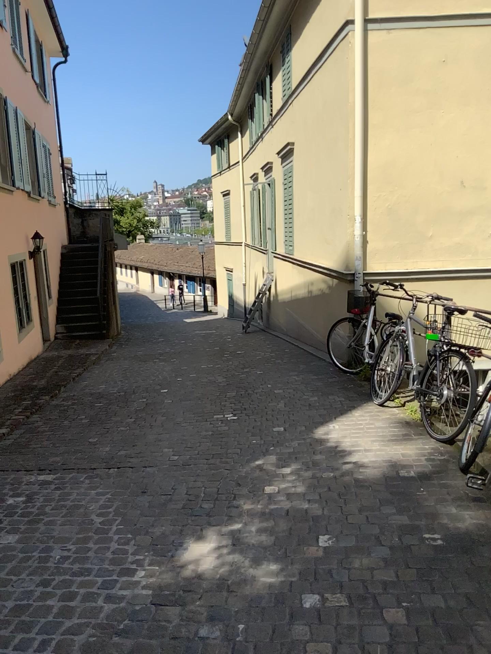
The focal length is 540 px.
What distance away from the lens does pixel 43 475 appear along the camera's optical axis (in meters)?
3.92

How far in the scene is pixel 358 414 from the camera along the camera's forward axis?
4.98m

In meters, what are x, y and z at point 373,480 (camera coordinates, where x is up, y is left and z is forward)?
(-0.98, -0.80, 3.44)

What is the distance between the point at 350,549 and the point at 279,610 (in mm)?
577

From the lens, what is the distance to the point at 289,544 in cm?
274

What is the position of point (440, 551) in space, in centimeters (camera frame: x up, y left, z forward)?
(-108, -92, 258)

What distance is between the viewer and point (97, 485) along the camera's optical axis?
12.0 ft

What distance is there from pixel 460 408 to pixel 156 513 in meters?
2.61

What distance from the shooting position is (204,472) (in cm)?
377

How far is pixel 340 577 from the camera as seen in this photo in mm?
2422

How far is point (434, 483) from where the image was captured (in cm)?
335

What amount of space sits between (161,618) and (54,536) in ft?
3.37

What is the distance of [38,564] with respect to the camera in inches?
106

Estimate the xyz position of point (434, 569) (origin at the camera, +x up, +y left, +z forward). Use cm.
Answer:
(-110, -84, 244)

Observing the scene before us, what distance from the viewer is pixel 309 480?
11.5 feet

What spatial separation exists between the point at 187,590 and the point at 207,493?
1.03 m
